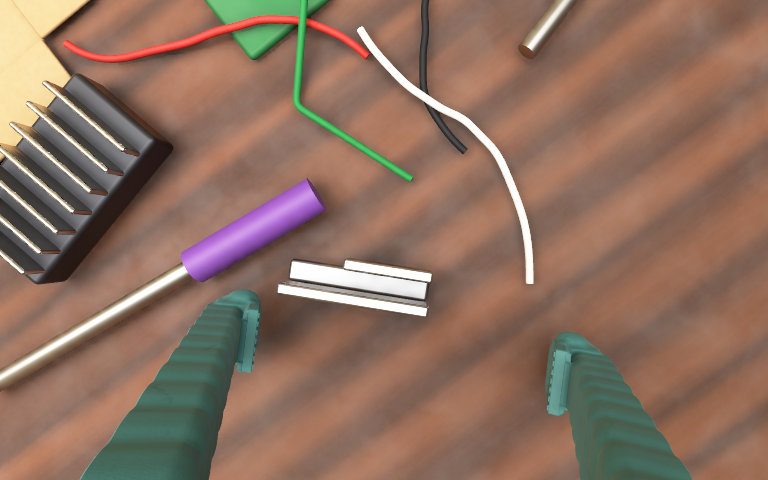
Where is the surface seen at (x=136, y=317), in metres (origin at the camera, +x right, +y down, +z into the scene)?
(-0.182, 0.057, 0.318)

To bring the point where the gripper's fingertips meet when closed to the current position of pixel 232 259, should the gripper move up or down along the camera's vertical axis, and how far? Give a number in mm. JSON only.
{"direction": "up", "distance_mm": 58}

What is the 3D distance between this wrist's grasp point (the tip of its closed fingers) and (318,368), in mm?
66

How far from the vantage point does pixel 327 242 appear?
1.026 feet

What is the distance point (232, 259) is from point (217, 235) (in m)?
0.019

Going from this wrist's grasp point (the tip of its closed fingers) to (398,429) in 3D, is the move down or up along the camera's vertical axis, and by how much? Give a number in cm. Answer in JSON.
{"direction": "down", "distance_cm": 6.5}

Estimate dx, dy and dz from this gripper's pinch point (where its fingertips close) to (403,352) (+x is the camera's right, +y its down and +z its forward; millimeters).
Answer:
(2, 10, 16)

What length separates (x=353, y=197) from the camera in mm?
312

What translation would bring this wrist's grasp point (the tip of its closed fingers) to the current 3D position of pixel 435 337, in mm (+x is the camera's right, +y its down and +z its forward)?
(25, -1, 16)

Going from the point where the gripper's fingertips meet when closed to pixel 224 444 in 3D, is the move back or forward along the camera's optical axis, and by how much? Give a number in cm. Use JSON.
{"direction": "forward", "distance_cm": 2.1}

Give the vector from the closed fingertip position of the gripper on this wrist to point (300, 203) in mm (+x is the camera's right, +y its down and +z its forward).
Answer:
(-67, -95, -7)

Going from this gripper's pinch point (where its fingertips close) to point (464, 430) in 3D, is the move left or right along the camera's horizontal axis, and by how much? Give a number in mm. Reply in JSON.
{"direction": "right", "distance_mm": 46}

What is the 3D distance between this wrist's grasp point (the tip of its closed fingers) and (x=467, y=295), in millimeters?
59

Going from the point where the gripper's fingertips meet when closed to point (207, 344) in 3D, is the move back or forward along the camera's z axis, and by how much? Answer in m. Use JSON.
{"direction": "back", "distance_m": 0.110}

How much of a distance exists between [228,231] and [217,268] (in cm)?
2.7

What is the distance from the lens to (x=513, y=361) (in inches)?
12.12

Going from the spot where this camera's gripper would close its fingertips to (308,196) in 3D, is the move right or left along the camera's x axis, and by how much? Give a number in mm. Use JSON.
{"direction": "left", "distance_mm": 62}

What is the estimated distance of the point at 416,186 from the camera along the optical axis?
0.310 metres

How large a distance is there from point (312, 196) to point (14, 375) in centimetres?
24.4

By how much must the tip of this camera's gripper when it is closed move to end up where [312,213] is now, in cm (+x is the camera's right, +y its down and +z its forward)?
(-6.0, -8.9, -0.1)
